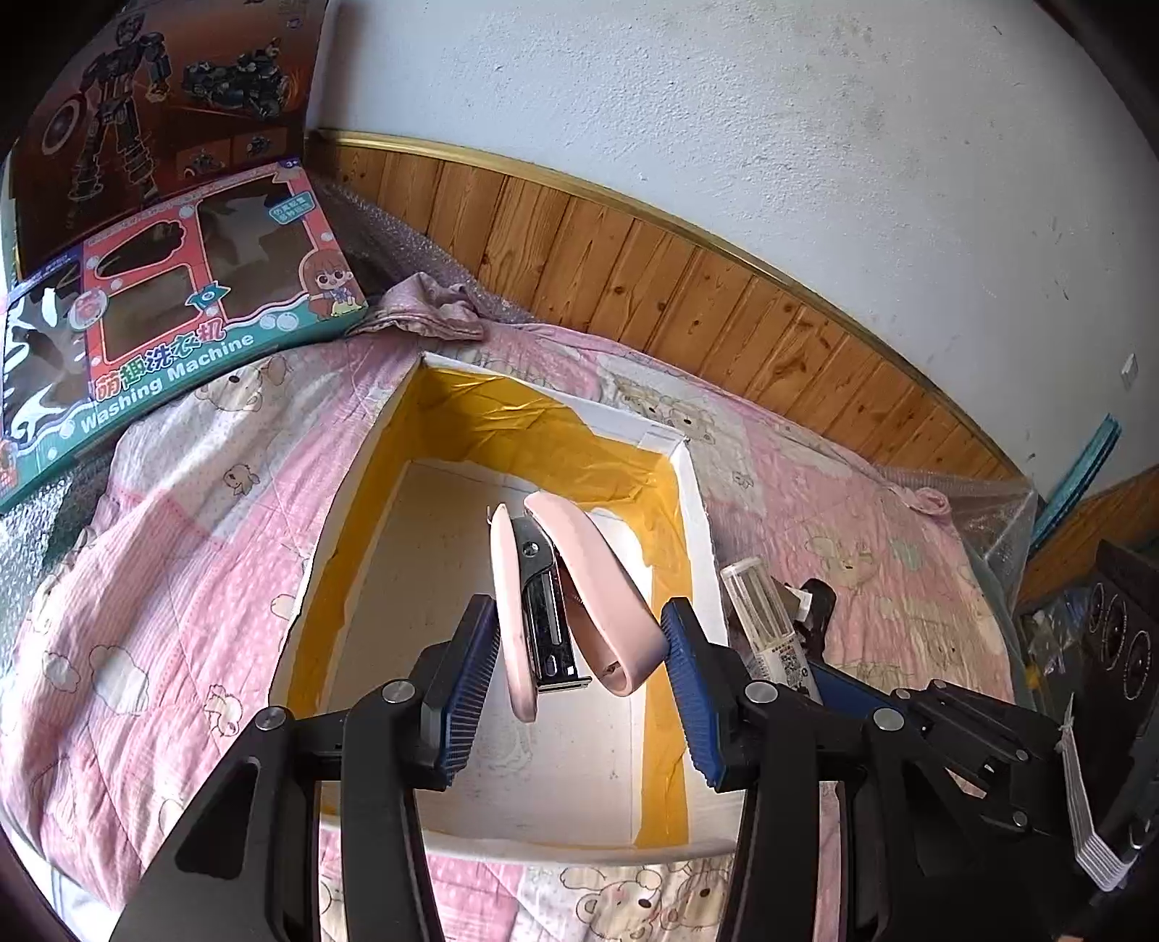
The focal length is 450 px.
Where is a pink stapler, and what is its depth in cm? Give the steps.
Pixel: (561, 583)
Endpoints: (498, 616), (631, 580)
Apparent size = √((631 − 498)² + (616 − 580)²) = 138 px
Physical size ≈ 3.4 cm
Distance from the camera = focal length × physical size / apparent size = 450 × 3.4 / 138 = 11.1 cm
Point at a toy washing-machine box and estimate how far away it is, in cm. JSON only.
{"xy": [231, 272], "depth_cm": 33.1}
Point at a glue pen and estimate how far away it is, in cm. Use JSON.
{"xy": [766, 622], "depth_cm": 15.2}
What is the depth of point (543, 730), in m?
0.283
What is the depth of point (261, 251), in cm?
35.2
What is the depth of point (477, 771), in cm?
24.7
